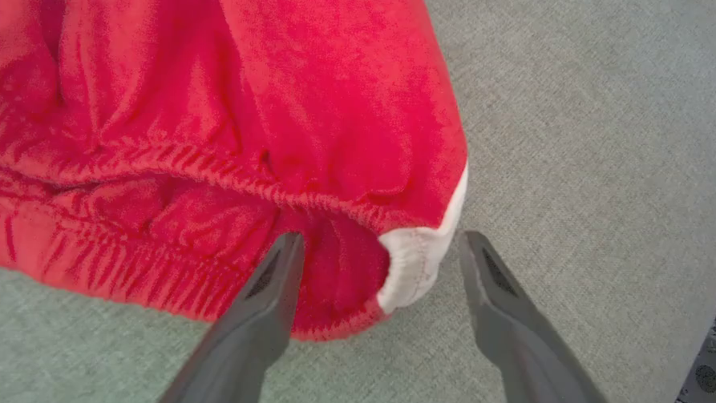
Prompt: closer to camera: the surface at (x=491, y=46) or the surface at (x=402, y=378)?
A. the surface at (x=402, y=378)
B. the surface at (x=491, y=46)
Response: A

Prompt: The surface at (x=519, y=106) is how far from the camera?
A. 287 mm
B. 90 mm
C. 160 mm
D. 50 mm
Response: C

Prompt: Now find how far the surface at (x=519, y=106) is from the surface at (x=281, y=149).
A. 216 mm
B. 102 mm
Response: B

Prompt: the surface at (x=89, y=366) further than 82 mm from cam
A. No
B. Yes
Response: B

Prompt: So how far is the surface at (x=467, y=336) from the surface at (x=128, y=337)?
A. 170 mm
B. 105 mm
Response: B

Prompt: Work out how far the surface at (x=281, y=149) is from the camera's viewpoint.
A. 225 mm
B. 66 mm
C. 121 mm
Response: C

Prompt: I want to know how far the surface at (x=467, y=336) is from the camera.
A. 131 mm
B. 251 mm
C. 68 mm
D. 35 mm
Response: A

